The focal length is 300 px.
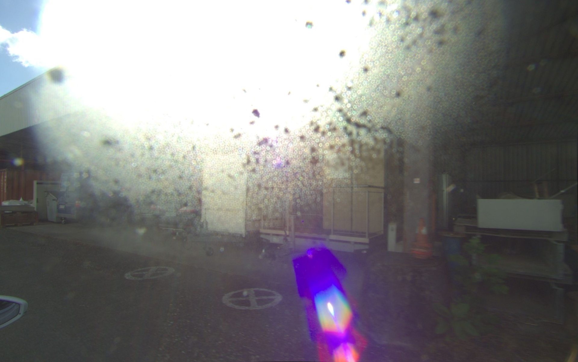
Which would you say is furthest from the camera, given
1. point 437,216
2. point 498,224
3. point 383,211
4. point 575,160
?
point 575,160

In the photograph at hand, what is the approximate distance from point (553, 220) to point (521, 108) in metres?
10.00

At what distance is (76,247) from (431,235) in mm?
8491

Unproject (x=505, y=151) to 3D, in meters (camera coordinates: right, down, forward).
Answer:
(10.97, -1.68, 14.98)

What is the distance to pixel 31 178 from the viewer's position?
16.2m

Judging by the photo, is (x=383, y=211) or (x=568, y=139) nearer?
(x=383, y=211)

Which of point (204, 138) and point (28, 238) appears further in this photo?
point (204, 138)

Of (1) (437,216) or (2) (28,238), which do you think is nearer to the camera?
(1) (437,216)

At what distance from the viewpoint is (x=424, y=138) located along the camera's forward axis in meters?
3.84

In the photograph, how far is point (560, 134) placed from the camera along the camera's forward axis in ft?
43.9

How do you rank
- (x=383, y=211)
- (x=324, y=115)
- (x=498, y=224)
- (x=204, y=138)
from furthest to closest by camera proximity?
(x=204, y=138), (x=324, y=115), (x=383, y=211), (x=498, y=224)

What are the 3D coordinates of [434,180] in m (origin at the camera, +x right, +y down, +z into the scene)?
(1.93, -0.08, 3.94)

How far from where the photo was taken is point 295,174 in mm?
7273

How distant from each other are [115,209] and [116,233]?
2807 mm

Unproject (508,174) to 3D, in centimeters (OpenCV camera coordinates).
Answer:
(1106, -59, 1491)

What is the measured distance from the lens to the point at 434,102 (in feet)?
13.4

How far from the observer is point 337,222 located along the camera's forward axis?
6.60m

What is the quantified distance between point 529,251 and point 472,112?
877 cm

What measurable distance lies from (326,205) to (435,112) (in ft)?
10.8

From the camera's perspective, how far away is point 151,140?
20.1 m

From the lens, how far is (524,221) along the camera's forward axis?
3523 mm

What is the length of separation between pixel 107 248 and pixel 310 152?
5.77 m

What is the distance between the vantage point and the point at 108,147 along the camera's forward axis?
941 inches
